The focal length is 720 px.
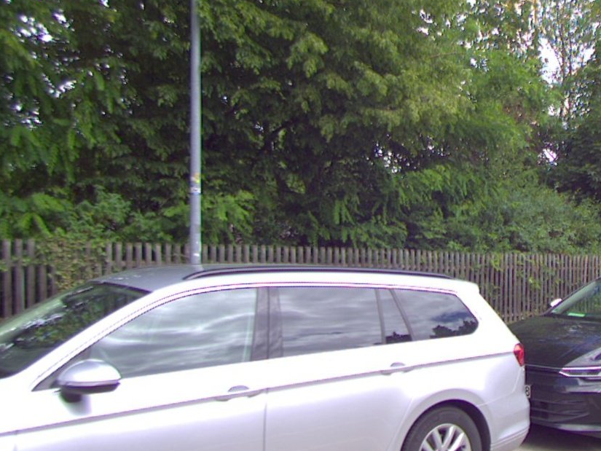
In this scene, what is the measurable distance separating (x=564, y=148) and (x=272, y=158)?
11393mm

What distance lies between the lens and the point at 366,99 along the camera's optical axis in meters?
8.81

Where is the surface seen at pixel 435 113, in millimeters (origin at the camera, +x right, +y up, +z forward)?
(1690, 1337, 8876)

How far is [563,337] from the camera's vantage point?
5617 mm

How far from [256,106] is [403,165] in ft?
12.4

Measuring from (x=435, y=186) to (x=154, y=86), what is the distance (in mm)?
4651

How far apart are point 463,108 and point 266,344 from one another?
21.8 ft

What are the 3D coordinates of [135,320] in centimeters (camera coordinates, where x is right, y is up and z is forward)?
(-74, -43, 351)

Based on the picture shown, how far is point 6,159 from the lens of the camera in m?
8.19

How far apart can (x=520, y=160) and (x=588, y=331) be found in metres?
9.45

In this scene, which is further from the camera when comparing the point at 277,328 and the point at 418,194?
the point at 418,194

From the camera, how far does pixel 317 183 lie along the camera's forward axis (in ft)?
32.9

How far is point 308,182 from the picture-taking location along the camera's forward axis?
1070 centimetres

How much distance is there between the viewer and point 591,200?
13895 mm

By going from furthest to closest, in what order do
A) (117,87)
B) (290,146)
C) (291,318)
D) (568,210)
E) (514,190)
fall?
1. (514,190)
2. (568,210)
3. (290,146)
4. (117,87)
5. (291,318)

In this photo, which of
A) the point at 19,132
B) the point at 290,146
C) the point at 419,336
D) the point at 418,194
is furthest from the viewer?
the point at 418,194

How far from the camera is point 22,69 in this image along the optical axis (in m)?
8.39

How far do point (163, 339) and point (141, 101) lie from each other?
16.6ft

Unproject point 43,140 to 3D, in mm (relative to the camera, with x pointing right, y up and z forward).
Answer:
(-2742, 882, 8518)

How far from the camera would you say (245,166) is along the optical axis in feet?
31.7

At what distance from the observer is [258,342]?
3.71 meters

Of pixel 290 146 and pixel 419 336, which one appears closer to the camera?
pixel 419 336

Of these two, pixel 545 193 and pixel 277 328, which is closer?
pixel 277 328
